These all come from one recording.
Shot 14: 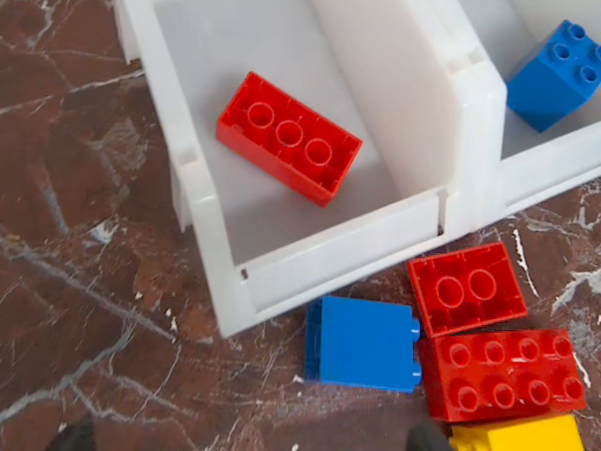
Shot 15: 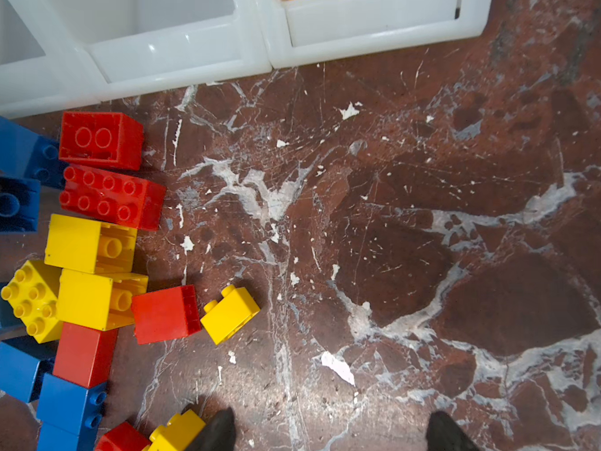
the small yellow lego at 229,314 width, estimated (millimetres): 23
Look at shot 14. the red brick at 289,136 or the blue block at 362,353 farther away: red brick
